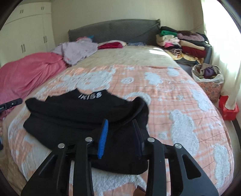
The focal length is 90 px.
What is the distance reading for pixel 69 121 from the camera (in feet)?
0.718

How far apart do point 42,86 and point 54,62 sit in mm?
270

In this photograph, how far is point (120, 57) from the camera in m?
0.803

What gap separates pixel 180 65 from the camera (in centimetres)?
119.2

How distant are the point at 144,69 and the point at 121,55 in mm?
449

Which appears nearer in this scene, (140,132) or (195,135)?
(140,132)

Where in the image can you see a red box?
(228,111)

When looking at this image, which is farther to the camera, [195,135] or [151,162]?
[195,135]

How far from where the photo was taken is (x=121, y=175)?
0.137m

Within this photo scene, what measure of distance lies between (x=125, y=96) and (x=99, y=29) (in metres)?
2.011

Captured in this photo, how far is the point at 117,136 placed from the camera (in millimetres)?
182

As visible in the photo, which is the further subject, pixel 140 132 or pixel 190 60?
pixel 190 60

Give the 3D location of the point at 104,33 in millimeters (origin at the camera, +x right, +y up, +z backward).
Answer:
(-340, 1411, -1617)

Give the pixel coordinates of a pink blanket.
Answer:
(25, 75)

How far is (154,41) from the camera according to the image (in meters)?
1.536

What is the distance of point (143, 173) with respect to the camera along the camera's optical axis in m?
0.134

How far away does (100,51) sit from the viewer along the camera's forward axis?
1.217m

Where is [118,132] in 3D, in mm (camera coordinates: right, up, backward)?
(-2, -71, -189)

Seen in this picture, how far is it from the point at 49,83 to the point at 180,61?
166.5 cm

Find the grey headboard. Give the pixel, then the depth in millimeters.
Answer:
[114, 30], 1562 millimeters
